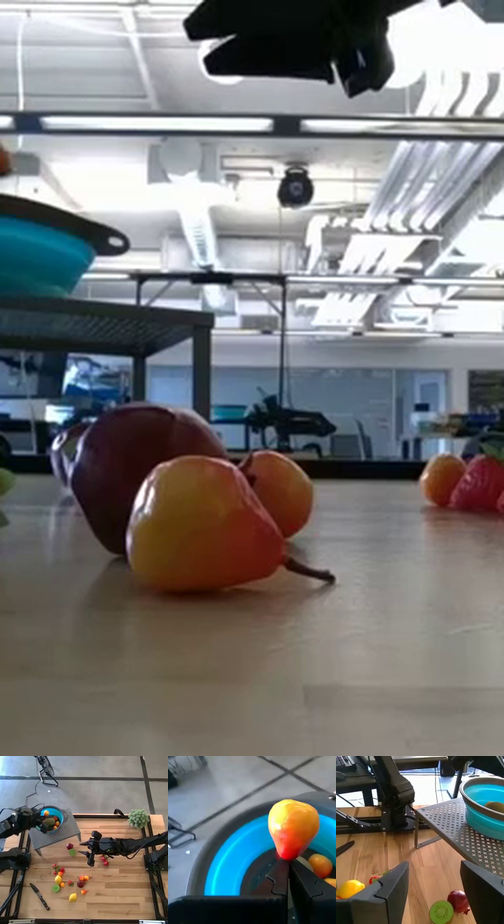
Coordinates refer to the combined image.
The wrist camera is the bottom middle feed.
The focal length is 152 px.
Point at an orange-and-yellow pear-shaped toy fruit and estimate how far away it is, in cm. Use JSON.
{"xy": [293, 826], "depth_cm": 8.5}
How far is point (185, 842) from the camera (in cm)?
157.6
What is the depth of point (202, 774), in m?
2.384
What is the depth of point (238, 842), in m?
0.201
